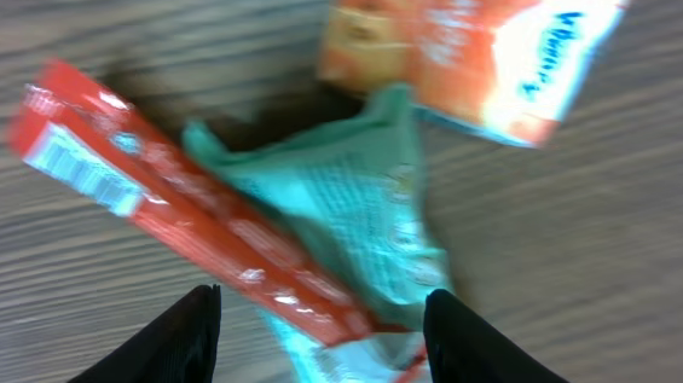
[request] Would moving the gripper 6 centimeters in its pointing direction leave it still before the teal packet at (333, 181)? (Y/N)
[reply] N
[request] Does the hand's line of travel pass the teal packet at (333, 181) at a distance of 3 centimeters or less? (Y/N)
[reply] Y
